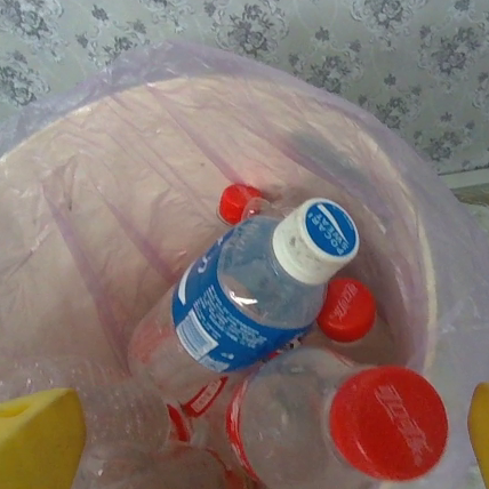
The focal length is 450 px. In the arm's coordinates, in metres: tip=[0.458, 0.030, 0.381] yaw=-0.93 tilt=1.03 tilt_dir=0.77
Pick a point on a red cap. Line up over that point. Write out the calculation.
Red cap: at (389, 422)
Going straight down, the gripper lands at: (324, 453)
Offset right in the image ≈ 0.022 m
Offset up in the image ≈ 0.003 m
Image right, in the arm's axes = (cos(yaw), sin(yaw)) = (cos(-0.93), sin(-0.93)) = (0.598, -0.802)
Image up, in the arm's axes = (-sin(yaw), cos(yaw)) = (0.802, 0.598)
Move = offset right × image right + offset up × image up = 0.022 × (0.598, -0.802) + 0.003 × (0.802, 0.598) = (0.016, -0.016) m
Target = tip + move = (0.458, 0.030) + (0.016, -0.016) = (0.474, 0.014) m
Distance to move = √(0.016² + (-0.016)²) = 0.023 m
Lined up before moving (within 0.02 m)? 0.023 ≥ 0.02, so no
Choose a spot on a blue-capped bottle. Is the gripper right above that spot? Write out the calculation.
Blue-capped bottle: at (246, 298)
Going straight down, the gripper lands at: (324, 453)
Offset right in the image ≈ -0.029 m
Offset up in the image ≈ 0.063 m
Image right, in the arm's axes = (cos(yaw), sin(yaw)) = (cos(-0.93), sin(-0.93)) = (0.598, -0.802)
Image up, in the arm's axes = (-sin(yaw), cos(yaw)) = (0.802, 0.598)
Move = offset right × image right + offset up × image up = -0.029 × (0.598, -0.802) + 0.063 × (0.802, 0.598) = (0.033, 0.061) m
Target = tip + move = (0.458, 0.030) + (0.033, 0.061) = (0.491, 0.091) m
Distance to move = √(0.033² + 0.061²) = 0.069 m
Lined up (within 0.02 m)? 0.069 ≥ 0.02, so no
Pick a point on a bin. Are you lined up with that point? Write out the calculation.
Bin: at (48, 241)
Going straight down, the gripper lands at: (324, 453)
Offset right in the image ≈ -0.179 m
Offset up in the image ≈ 0.143 m
Image right, in the arm's axes = (cos(yaw), sin(yaw)) = (cos(-0.93), sin(-0.93)) = (0.598, -0.802)
Image up, in the arm's axes = (-sin(yaw), cos(yaw)) = (0.802, 0.598)
Move = offset right × image right + offset up × image up = -0.179 × (0.598, -0.802) + 0.143 × (0.802, 0.598) = (0.008, 0.229) m
Target = tip + move = (0.458, 0.030) + (0.008, 0.229) = (0.466, 0.259) m
Distance to move = √(0.008² + 0.229²) = 0.229 m
Lined up (within 0.02 m)? 0.229 ≥ 0.02, so no
